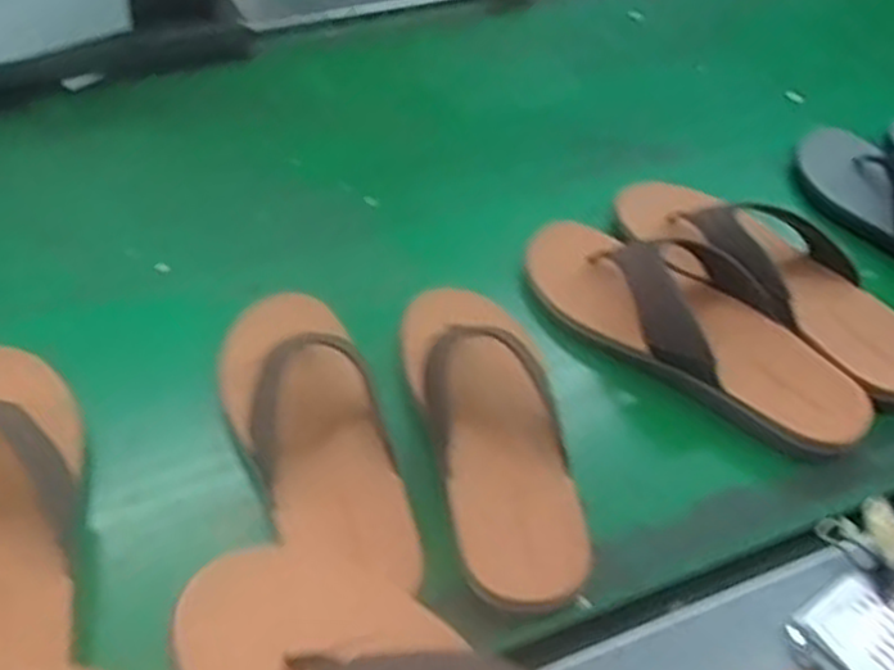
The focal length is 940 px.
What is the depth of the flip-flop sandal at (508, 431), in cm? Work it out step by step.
Opposite edges: (446, 288), (545, 613)
Real size ≈ 23.0 cm
Size in pixels = √((545 - 446)² + (613 - 288)²) = 340 px
Depth = focal length × real size / size in pixels = 940 × 23.0 / 340 = 63.6 cm
